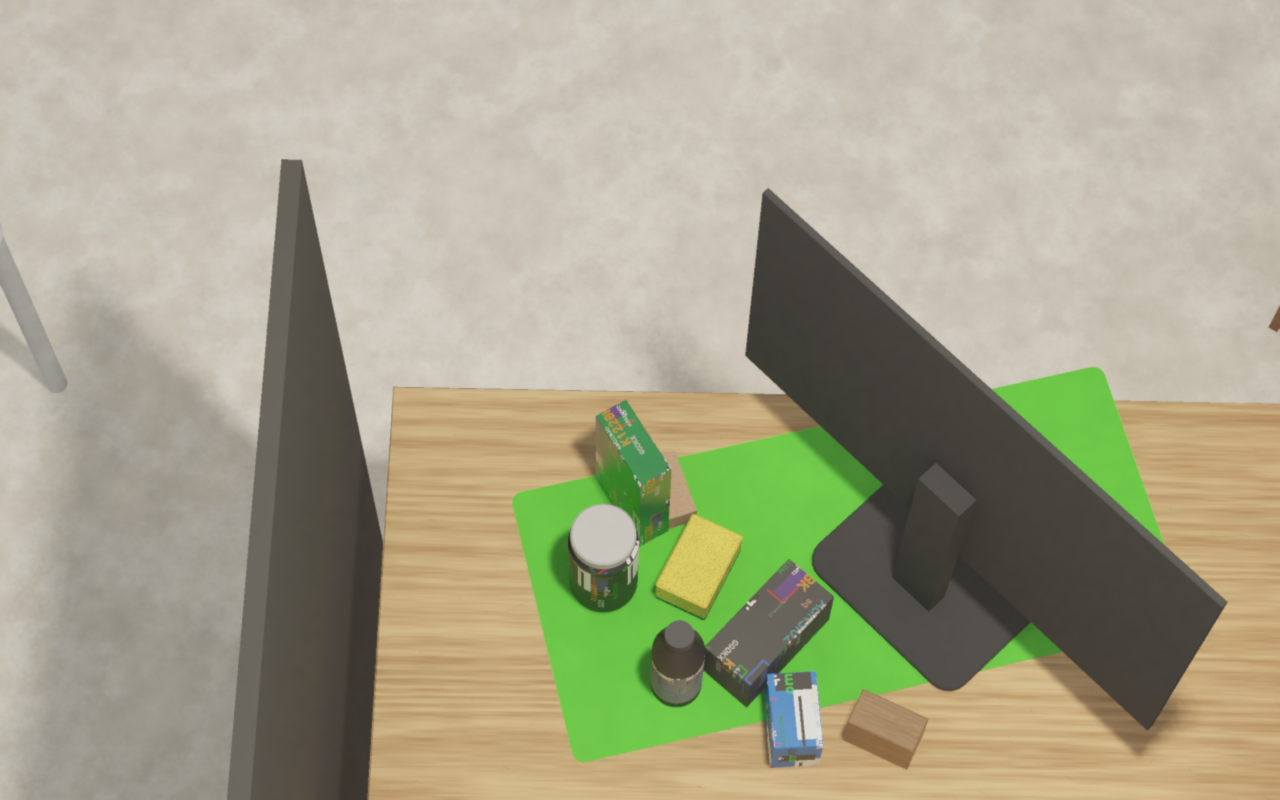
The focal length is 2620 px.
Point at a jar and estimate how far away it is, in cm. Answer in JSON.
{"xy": [603, 558], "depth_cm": 269.4}
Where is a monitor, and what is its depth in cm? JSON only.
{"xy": [962, 494], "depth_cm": 257.7}
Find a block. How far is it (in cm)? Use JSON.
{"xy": [885, 729], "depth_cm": 270.1}
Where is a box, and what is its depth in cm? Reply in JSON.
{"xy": [633, 471], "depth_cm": 270.1}
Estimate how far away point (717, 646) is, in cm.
272.6
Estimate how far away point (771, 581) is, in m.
2.757
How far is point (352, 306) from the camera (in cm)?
364.8
